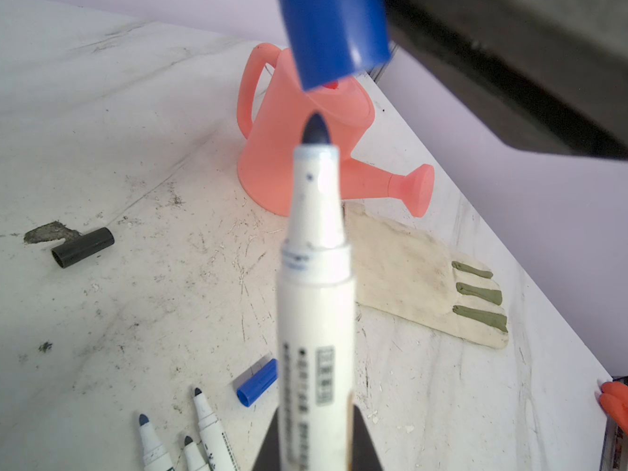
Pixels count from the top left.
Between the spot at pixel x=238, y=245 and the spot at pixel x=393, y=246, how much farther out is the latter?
9.5 cm

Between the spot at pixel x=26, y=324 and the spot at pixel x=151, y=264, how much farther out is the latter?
5.3 cm

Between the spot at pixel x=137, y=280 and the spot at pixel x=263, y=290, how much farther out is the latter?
4.2 cm

